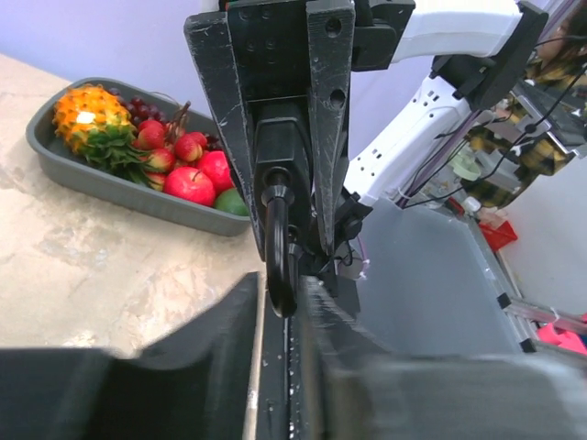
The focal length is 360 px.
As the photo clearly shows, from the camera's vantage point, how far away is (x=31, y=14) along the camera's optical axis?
0.64m

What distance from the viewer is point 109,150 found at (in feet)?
1.64

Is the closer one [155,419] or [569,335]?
[155,419]

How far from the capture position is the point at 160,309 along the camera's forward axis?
1.446 feet

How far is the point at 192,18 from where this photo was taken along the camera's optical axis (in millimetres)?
165

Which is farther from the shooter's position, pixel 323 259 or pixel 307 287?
pixel 323 259

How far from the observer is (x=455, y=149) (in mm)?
803

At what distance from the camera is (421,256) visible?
0.79 metres

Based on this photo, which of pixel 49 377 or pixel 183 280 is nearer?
pixel 49 377

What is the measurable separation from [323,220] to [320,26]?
0.09m

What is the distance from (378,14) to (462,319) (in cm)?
60.1

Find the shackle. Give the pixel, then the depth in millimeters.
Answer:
(278, 247), 128 millimeters

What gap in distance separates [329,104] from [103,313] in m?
0.37

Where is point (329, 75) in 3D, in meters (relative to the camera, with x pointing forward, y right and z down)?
(0.177, 0.015, -0.073)

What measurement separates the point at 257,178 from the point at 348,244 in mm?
494

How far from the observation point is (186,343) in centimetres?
7.8

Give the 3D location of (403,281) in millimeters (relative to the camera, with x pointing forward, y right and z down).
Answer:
(690, 200, 114)

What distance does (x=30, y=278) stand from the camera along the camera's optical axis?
1.303ft
